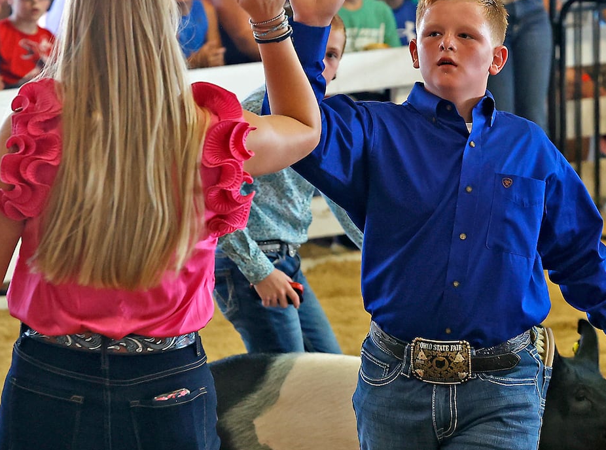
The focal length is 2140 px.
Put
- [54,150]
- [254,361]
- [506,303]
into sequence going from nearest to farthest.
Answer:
[54,150], [506,303], [254,361]

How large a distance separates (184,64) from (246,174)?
225mm

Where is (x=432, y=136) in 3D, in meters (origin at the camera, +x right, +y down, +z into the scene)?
(0.27, -0.19, 4.50)

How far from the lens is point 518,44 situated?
13760mm

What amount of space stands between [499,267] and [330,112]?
0.46m

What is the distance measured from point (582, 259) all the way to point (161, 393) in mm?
1264

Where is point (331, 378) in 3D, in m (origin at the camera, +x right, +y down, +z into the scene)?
(0.08, 0.42, 5.91)

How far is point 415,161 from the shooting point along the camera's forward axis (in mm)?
4444

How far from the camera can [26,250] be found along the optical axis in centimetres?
376

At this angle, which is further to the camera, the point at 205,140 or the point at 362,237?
the point at 362,237

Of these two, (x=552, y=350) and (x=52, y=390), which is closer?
(x=52, y=390)

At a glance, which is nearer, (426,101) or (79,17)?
(79,17)

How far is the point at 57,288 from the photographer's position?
3.75 m

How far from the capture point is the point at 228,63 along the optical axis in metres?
13.8

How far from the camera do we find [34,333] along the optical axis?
3.82 m

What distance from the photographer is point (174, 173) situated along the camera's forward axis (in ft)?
12.3

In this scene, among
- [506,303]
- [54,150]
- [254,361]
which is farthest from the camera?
[254,361]

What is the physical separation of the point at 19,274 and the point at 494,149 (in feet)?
3.70

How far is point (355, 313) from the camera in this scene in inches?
478

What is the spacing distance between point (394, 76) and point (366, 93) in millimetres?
608

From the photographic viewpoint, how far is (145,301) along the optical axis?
3.77m

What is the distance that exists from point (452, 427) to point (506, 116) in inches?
30.2

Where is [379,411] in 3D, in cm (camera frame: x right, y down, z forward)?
(15, 38, 433)
